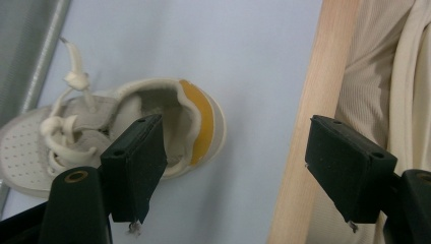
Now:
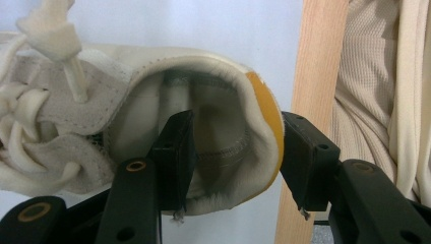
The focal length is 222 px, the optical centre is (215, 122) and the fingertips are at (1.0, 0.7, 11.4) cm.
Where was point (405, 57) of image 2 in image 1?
[395, 102]
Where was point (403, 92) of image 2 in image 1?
[395, 128]
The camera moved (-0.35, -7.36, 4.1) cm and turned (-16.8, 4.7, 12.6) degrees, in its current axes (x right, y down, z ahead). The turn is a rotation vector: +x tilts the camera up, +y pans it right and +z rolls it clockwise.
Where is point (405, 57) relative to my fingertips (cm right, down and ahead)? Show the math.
In image 1: (395, 102)
Lens distortion: small
With the camera's turn undone = (395, 102) rotated by (16.8, -4.7, -12.6) degrees = (366, -3)
Shift in y = -3 − 57 = -60 px
Pixels from centre = -3 − 122 = -125 px
Depth = (focal length × move down − pixels from centre × move ahead) ÷ shift = (222 × (-7.36) − (-125) × 4.1) ÷ (-60) = (-1633.92 − (-512.5)) ÷ (-60) = -1121.42 ÷ (-60) = 18.7 cm
Right of the camera ≈ 16.2 cm
Down from the camera ≈ -5.5 cm
Offset = (right, down, depth) − fingertips = (16.2, -5.5, 18.7) − (1.0, 0.7, 11.4) = (15.2, -6.2, 7.3) cm
Between the fingers? no
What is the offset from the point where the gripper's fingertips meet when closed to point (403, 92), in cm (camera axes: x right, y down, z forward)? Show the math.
In image 1: (395, 128)
Lens distortion: small
With the camera's turn undone = (395, 128) rotated by (16.8, -4.7, -12.6) degrees = (366, 25)
Shift in y = 25 − 92 = -67 px
Pixels from centre = 25 − 122 = -97 px
Depth = (focal length × move down − pixels from centre × move ahead) ÷ shift = (222 × (-7.36) − (-97) × 4.1) ÷ (-67) = (-1633.92 − (-397.7)) ÷ (-67) = -1236.22 ÷ (-67) = 18.5 cm
Right of the camera ≈ 15.9 cm
Down from the camera ≈ -2.5 cm
Offset = (right, down, depth) − fingertips = (15.9, -2.5, 18.5) − (1.0, 0.7, 11.4) = (14.9, -3.2, 7.1) cm
Between the fingers? no
